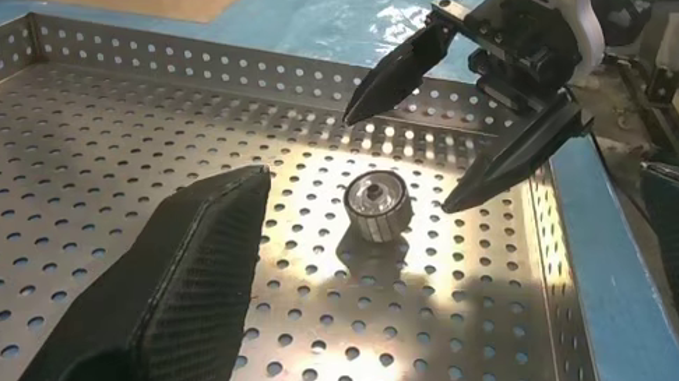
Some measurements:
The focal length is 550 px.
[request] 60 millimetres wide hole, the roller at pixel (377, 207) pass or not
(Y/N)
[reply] Y
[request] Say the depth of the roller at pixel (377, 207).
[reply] Somewhere near 0.288 metres.
